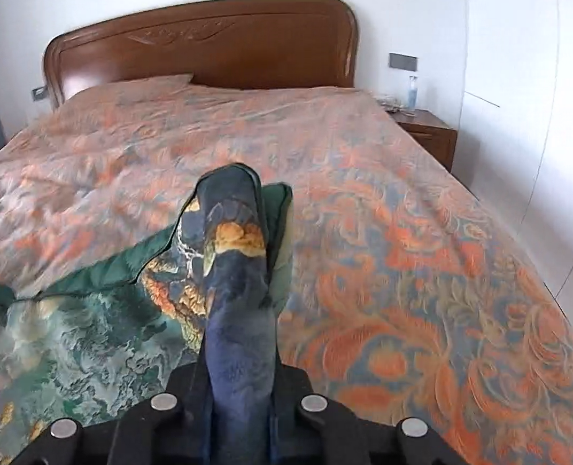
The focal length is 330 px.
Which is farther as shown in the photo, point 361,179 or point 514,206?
point 514,206

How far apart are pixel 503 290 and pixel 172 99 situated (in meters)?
1.58

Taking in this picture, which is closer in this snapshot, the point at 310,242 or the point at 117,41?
the point at 310,242

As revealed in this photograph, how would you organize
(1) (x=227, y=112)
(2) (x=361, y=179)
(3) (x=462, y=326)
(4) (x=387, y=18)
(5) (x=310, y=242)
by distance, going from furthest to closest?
(4) (x=387, y=18) > (1) (x=227, y=112) > (2) (x=361, y=179) > (5) (x=310, y=242) > (3) (x=462, y=326)

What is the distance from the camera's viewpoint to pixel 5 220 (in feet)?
1.77

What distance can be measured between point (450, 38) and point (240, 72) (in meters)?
1.45

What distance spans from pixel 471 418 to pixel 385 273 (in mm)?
214

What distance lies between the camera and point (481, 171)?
1807 millimetres

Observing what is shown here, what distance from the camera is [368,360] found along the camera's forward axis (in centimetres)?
29.3

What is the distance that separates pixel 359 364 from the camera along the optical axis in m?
0.29

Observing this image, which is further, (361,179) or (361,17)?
(361,17)

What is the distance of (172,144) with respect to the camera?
0.92 m

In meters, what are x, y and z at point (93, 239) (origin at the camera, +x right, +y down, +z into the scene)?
(-0.313, 0.008, 0.468)

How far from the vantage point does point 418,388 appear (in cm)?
26.3

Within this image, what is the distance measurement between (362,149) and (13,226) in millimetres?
856

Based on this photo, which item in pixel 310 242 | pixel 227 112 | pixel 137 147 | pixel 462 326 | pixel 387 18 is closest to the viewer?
pixel 462 326

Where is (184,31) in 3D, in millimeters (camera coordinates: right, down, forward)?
(-569, -1235, 1642)

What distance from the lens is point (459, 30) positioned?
5.533 ft

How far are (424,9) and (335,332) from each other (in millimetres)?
2229

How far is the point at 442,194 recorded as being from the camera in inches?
23.04

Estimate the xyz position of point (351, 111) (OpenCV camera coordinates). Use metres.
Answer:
(0.269, -0.480, 1.228)

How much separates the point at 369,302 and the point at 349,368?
96 mm

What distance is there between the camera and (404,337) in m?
0.32
